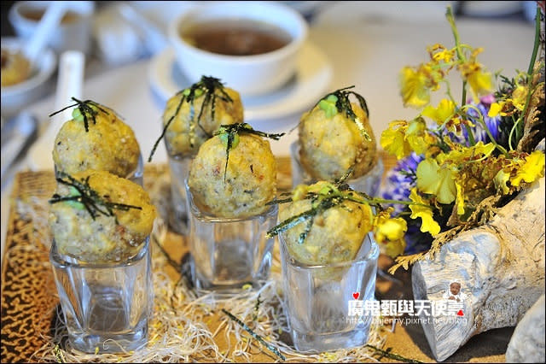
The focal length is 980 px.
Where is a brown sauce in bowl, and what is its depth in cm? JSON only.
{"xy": [236, 37], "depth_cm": 79.0}
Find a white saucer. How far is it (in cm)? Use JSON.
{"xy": [263, 103], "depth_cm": 76.5}
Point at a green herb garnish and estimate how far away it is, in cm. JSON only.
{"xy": [319, 204], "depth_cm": 49.9}
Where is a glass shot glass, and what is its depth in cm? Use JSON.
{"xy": [329, 299], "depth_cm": 53.2}
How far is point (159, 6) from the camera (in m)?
0.857
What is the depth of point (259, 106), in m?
0.762
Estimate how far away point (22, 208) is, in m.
0.642
